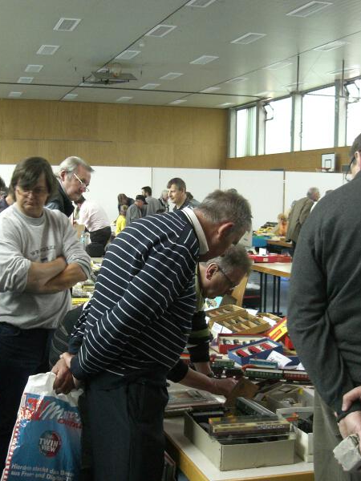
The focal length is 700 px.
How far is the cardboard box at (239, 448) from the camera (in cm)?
246.6
